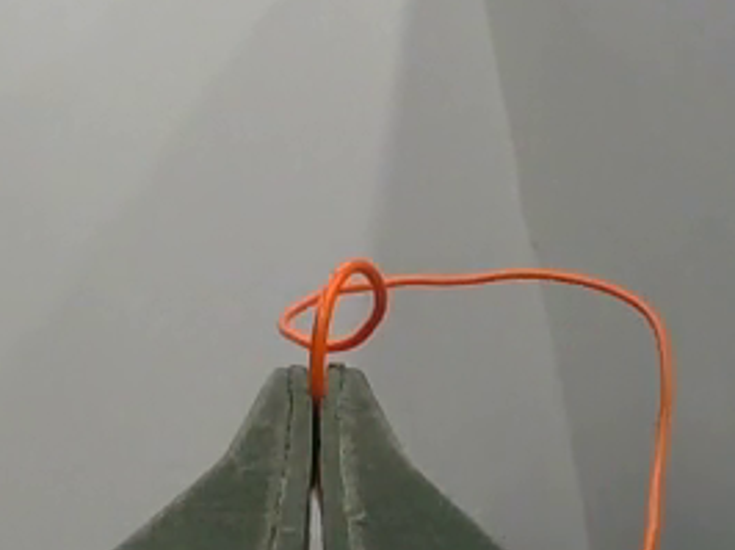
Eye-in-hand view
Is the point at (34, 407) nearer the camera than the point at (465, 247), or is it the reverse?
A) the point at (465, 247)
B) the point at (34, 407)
B)
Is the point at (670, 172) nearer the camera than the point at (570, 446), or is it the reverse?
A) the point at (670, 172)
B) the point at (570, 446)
A)
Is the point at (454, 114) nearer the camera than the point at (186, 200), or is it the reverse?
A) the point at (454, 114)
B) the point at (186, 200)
B)
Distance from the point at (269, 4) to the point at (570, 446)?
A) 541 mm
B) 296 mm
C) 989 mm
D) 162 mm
A)
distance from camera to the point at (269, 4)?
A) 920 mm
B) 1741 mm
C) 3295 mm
A)
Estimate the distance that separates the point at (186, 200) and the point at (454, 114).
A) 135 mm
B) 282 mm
B)
